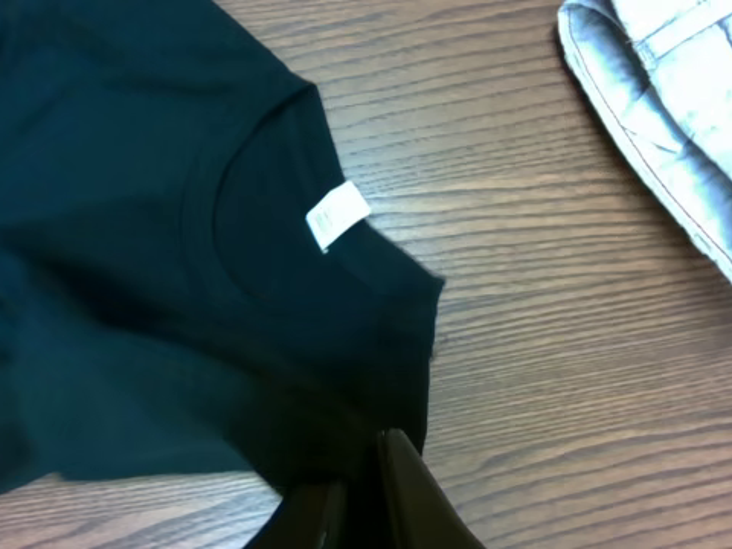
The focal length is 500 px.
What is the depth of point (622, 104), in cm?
29.4
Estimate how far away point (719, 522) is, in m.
0.295
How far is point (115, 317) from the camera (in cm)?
28.6
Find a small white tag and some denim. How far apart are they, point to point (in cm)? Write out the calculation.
Small white tag: at (340, 211), depth ≈ 30.0 cm
Denim: at (715, 77), depth ≈ 25.9 cm
Difference across the image ≈ 21.1 cm
Depth difference = 30.0 - 25.9 = 4.1 cm
Straight-line distance = √(difference across the image² + depth difference²) = √(21.1² + 4.1²) = 21.5 cm
